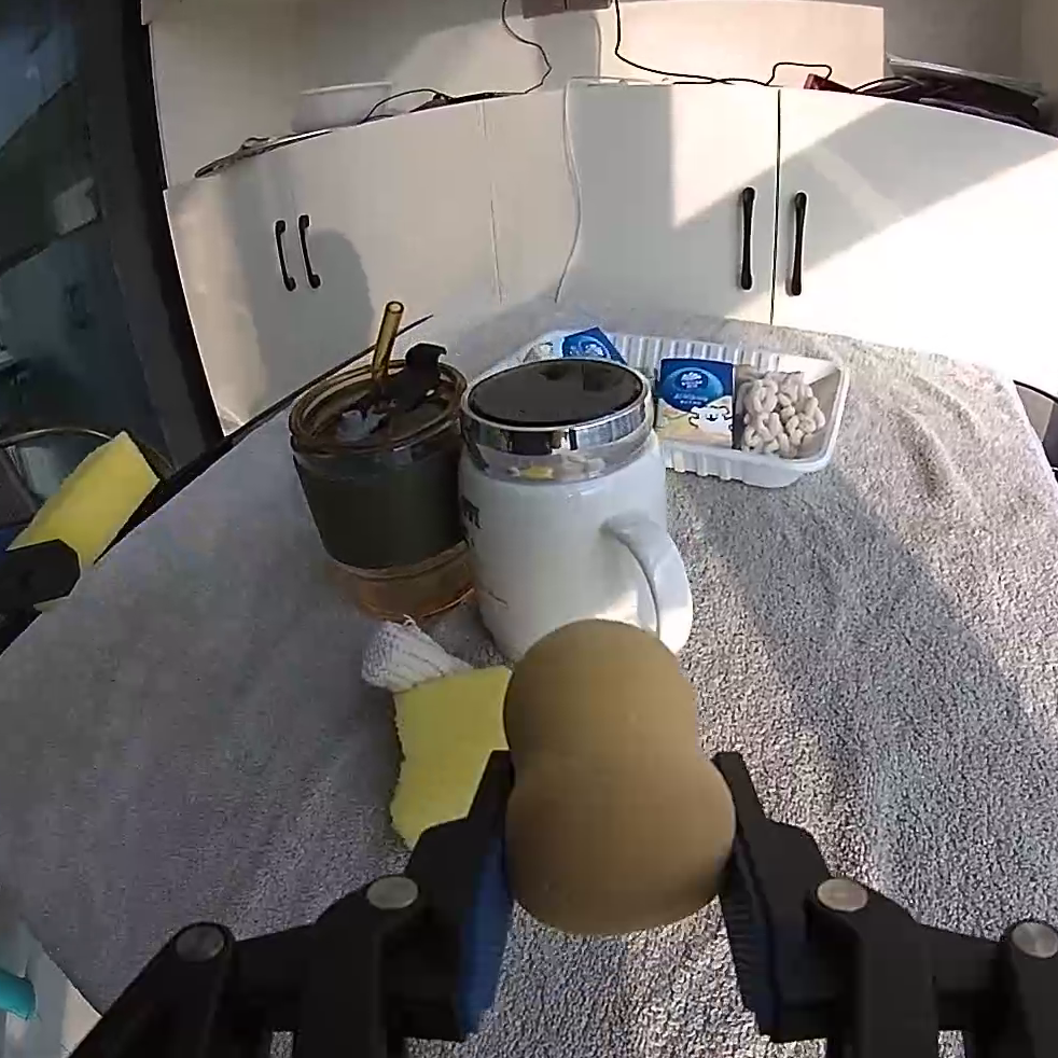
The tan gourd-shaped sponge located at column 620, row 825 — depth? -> The tan gourd-shaped sponge located at column 620, row 825 has a depth from the camera of 8.9 cm.
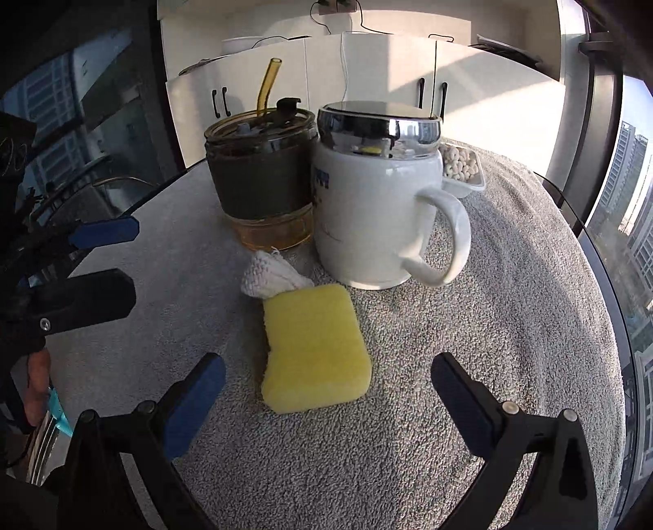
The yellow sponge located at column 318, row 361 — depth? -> The yellow sponge located at column 318, row 361 has a depth from the camera of 12.0 cm.
